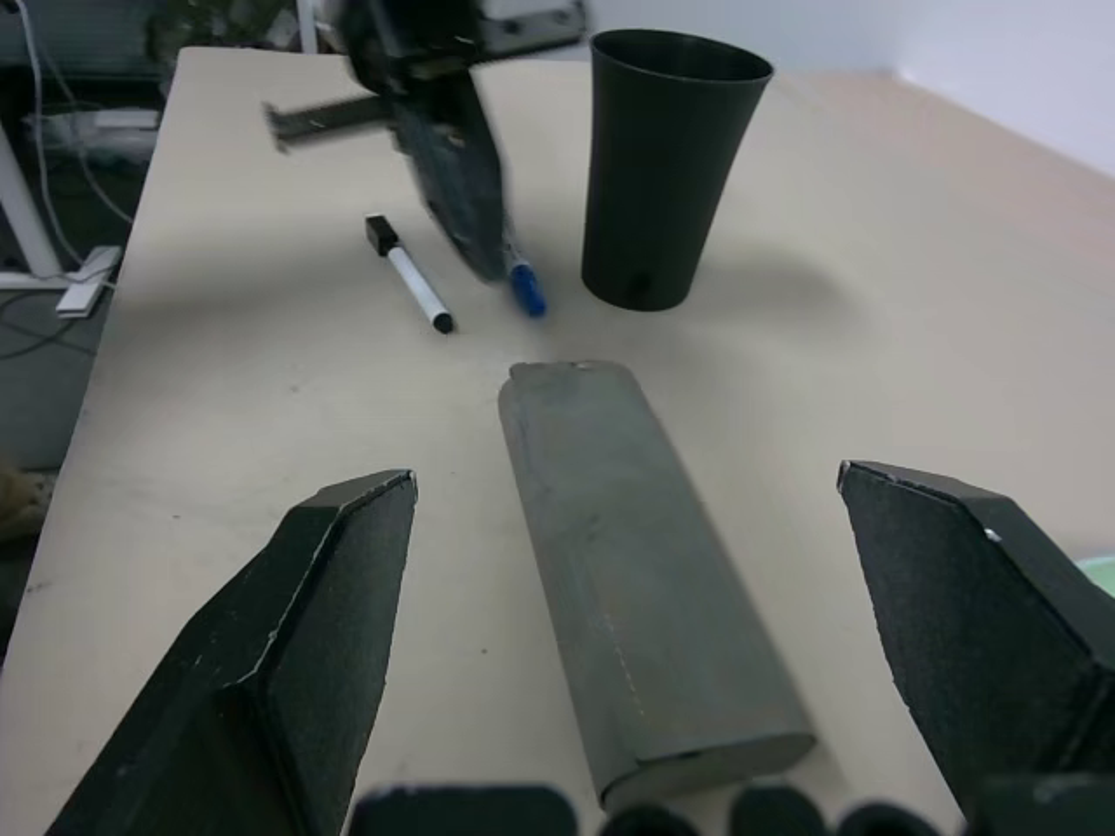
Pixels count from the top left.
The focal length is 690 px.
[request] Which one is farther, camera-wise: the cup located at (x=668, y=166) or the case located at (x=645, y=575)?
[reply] The cup
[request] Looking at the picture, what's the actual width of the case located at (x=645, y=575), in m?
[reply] Roughly 0.052m
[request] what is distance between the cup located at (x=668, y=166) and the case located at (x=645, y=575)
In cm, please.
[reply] Roughly 18.0cm
